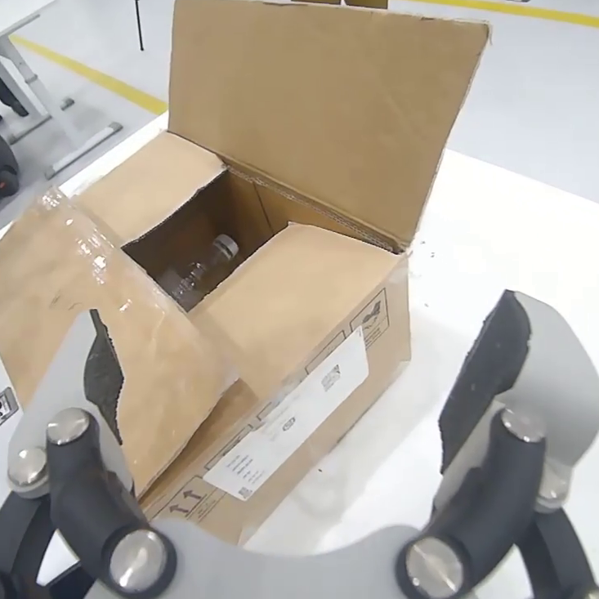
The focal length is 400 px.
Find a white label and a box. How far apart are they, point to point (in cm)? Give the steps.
White label: at (242, 471), depth ≈ 24.3 cm
Box: at (304, 139), depth ≈ 28.7 cm
Offset in the image plane ≈ 22.8 cm
Depth offset = 28.7 − 24.3 = 4.4 cm
Straight-line distance = √(offset in the image plane² + depth offset²) = √(22.8² + 4.4²) = 23.2 cm
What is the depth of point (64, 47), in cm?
319.4
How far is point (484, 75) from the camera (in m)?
1.606
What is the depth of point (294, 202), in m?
0.314
